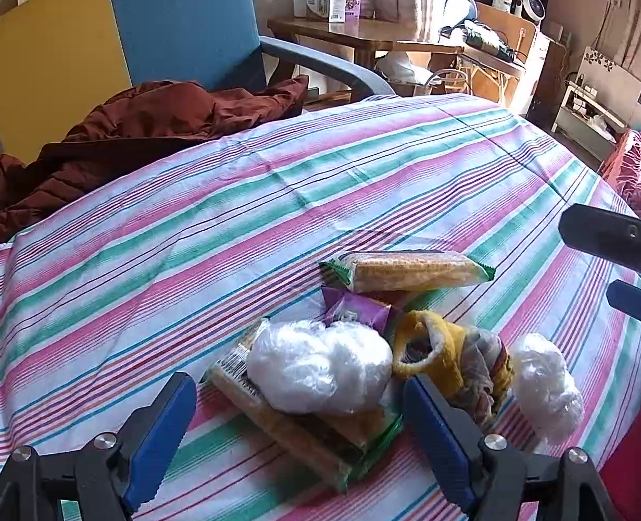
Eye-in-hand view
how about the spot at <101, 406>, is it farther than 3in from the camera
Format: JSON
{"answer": true}
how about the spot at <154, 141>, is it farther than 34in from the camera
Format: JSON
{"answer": false}
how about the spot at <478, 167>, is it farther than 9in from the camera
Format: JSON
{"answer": true}
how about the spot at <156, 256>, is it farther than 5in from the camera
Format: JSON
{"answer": true}
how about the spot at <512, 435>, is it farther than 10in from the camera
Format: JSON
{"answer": false}
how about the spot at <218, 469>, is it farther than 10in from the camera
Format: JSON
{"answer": false}
